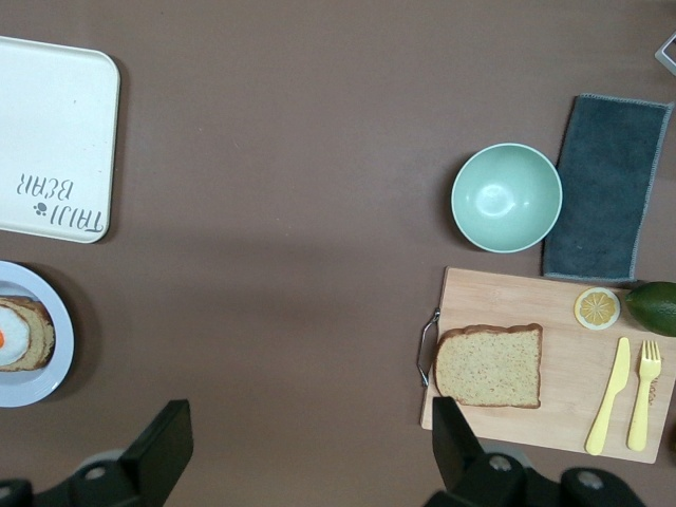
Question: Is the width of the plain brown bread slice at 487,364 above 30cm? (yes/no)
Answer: No.

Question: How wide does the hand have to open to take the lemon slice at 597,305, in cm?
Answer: Best guess: 5.9cm.

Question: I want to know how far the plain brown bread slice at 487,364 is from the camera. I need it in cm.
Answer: Around 54.8cm.

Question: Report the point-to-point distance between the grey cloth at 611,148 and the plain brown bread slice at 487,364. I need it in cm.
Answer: That's roughly 32.6cm.

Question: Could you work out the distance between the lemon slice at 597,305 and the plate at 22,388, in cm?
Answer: About 82.6cm.

